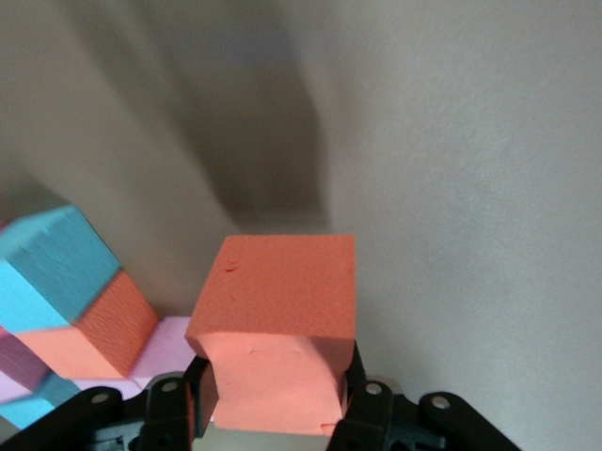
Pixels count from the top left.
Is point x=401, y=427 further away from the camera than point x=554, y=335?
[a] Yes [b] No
b
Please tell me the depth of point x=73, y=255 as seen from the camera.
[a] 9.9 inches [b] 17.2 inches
a
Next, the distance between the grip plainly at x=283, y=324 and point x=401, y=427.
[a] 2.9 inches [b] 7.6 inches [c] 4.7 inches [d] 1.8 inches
d
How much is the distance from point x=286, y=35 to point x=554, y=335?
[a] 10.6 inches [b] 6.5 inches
a
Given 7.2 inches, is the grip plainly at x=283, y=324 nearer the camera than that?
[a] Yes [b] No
a
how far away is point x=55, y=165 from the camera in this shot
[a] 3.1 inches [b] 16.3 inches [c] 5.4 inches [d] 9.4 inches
d
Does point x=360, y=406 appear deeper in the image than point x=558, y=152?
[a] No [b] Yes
a
